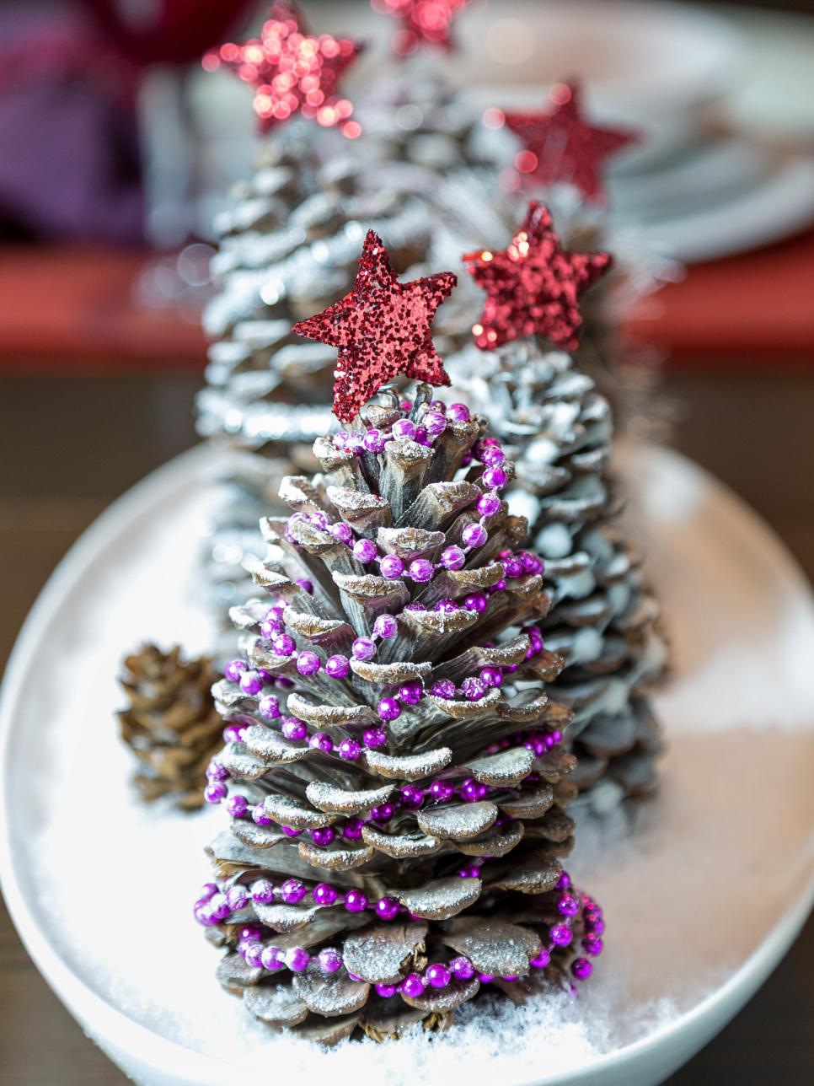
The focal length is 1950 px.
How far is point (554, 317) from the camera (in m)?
0.379
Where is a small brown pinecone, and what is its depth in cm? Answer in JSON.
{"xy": [170, 723], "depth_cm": 39.4}
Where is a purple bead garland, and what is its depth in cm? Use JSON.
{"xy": [387, 911], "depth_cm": 32.9}
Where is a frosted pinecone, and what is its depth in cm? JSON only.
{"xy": [396, 745], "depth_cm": 33.0}
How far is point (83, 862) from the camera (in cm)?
37.6
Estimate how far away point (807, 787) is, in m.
0.401
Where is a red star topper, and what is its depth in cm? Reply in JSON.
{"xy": [380, 330], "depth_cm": 33.3}
